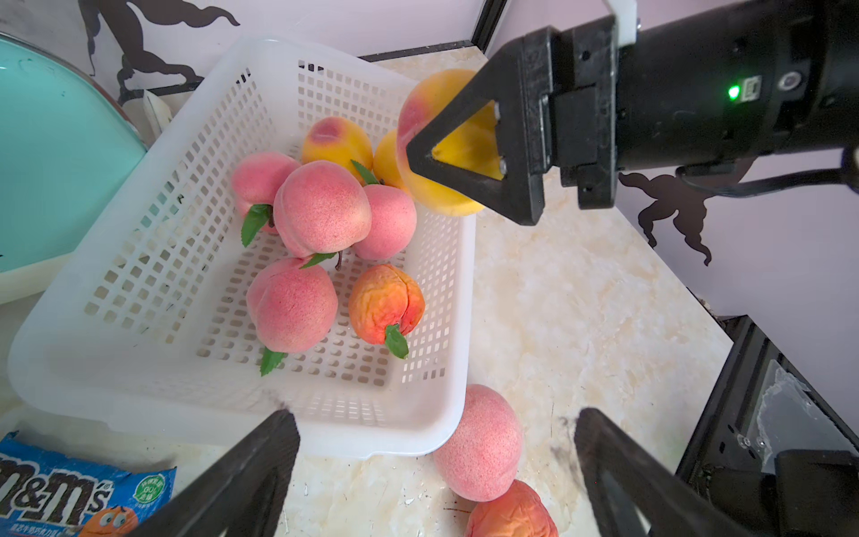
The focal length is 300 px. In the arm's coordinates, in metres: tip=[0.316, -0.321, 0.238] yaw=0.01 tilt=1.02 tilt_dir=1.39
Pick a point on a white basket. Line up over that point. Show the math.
White basket: pixel (115, 371)
Where the gripper would land: (378, 436)
Gap right in the picture ≈ -0.159 m
Gap up in the picture ≈ 0.032 m
Picture right, in the arm's axes = (cos(yaw), sin(yaw)) = (cos(0.01), sin(0.01)) = (1.000, 0.010)
Picture up, in the arm's axes = (-sin(yaw), cos(yaw)) = (-0.010, 1.000)
Move = gap right × picture right + gap up × picture up = -0.159 × (1.000, 0.010) + 0.032 × (-0.010, 1.000) = (-0.159, 0.030) m
Goal = tip + move = (0.316, -0.321) + (-0.159, 0.030) = (0.157, -0.291) m
Length of the move = √((-0.159)² + 0.030²) = 0.162 m
Lined up to begin with (within 0.02 m)? 0.162 ≥ 0.02, so no
